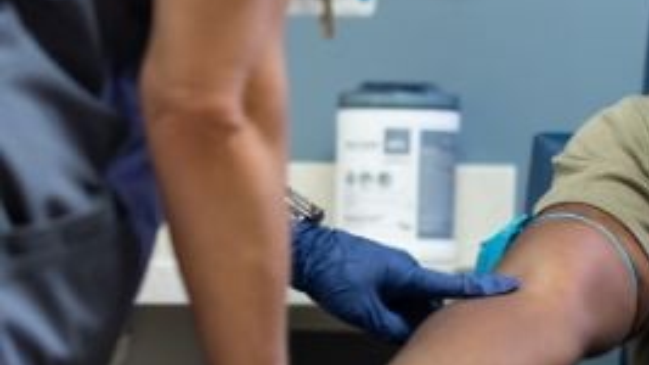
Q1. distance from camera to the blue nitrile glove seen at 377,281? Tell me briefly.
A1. It's 6.9 ft away.

